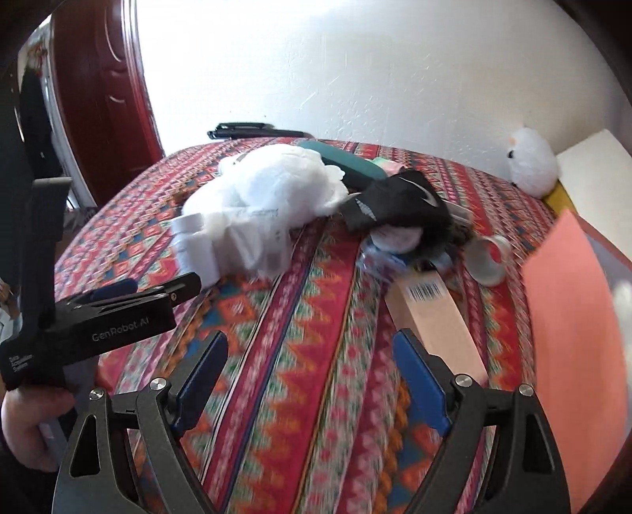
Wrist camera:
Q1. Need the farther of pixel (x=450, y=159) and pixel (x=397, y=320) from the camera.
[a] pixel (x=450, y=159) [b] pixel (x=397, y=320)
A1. a

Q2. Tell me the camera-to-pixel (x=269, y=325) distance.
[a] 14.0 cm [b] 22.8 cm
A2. b

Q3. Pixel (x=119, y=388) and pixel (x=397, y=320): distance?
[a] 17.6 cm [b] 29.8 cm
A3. b

